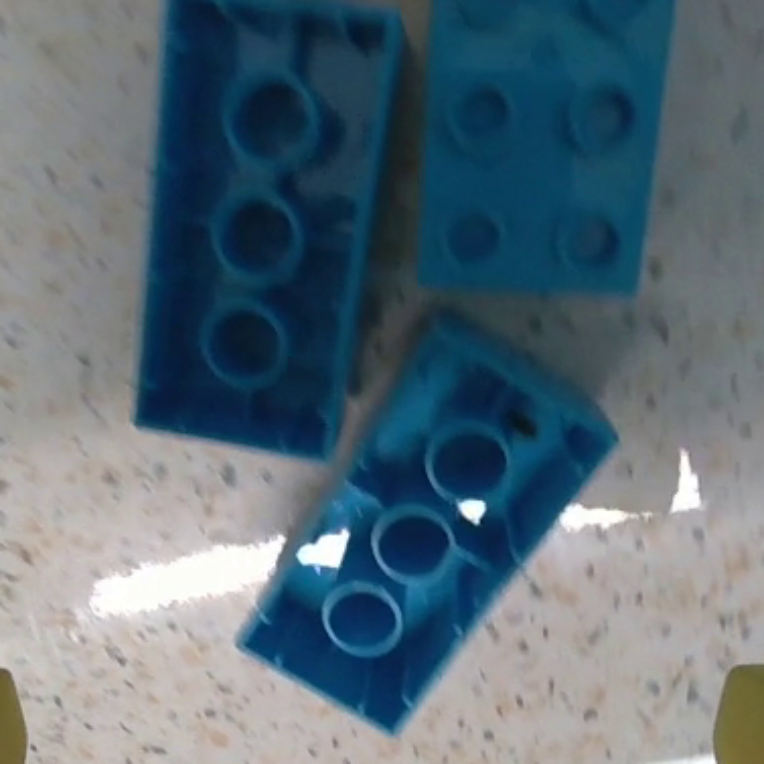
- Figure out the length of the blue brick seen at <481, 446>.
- 6.6 cm
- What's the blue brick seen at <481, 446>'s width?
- 3.1 cm
